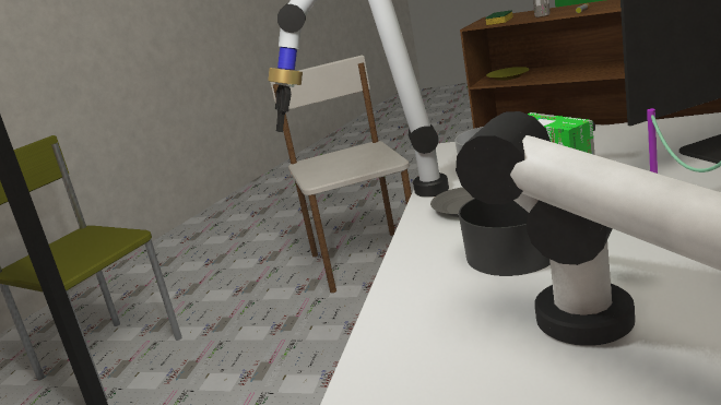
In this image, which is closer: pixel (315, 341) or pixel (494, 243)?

Pixel (494, 243) is nearer.

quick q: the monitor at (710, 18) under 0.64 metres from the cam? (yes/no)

No

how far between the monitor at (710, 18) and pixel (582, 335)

Best guess: 0.83 metres.

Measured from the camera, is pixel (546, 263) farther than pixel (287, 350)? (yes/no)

No

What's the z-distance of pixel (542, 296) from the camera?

Its depth is about 1.03 metres.

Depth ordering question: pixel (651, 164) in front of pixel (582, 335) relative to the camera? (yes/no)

No

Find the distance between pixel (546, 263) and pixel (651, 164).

That's roughly 0.31 metres.

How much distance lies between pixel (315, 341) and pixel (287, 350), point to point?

About 0.10 metres apart.

